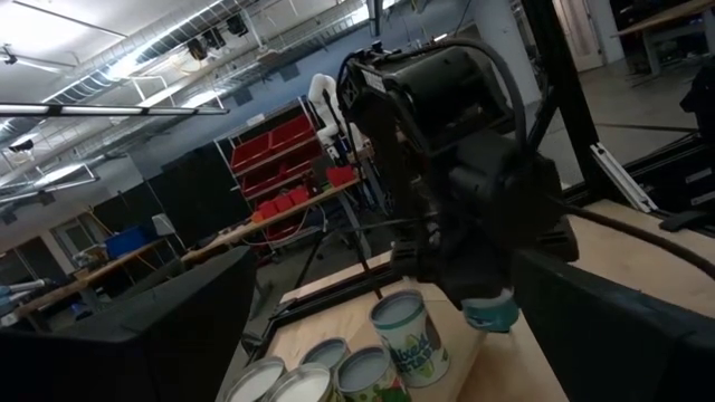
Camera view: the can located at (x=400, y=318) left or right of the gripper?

Right

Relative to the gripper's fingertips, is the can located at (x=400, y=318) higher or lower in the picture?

Lower

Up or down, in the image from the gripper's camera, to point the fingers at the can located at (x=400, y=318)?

Down

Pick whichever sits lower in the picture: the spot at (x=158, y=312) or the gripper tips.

The spot at (x=158, y=312)

